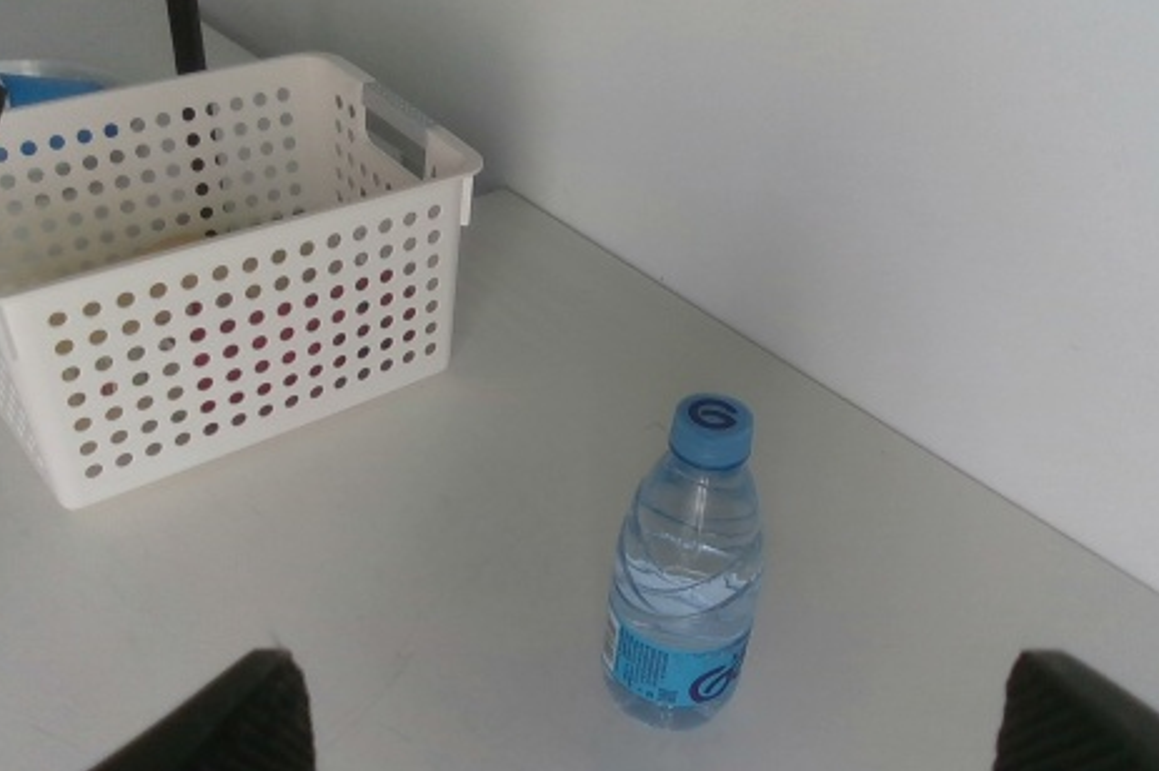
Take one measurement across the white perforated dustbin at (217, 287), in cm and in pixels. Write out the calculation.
True size ≈ 22.1 cm
Edge pixels: (141, 84), (273, 436)
Size in pixels = √((273 − 141)² + (436 − 84)²) = 376 px
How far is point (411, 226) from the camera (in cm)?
61.7
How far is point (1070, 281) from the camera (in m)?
0.581
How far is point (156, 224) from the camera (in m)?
0.706
